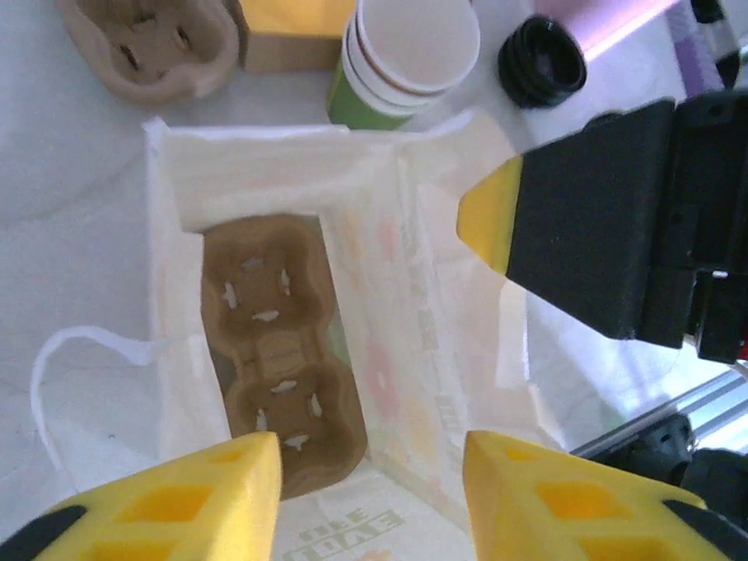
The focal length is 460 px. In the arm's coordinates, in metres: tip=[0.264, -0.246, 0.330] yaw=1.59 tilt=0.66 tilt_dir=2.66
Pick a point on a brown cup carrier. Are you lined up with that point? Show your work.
Brown cup carrier: at (157, 52)
Spot straight below the gripper: (241, 368)
Offset right in the picture: about -0.071 m
Offset up in the picture: about 0.250 m
Picture right, in the arm's axes = (cos(yaw), sin(yaw)) = (cos(1.59), sin(1.59)) = (-0.019, 1.000)
Picture up, in the arm's axes = (-sin(yaw), cos(yaw)) = (-1.000, -0.019)
Move = offset right * picture right + offset up * picture up = -0.071 * (-0.019, 1.000) + 0.250 * (-1.000, -0.019) = (-0.249, -0.076) m
Target = tip + move = (0.264, -0.246) + (-0.249, -0.076) = (0.015, -0.322) m
Distance to move = sqrt((-0.249)^2 + (-0.076)^2) = 0.260 m
Lined up (within 0.02 m)? 0.260 >= 0.02, so no
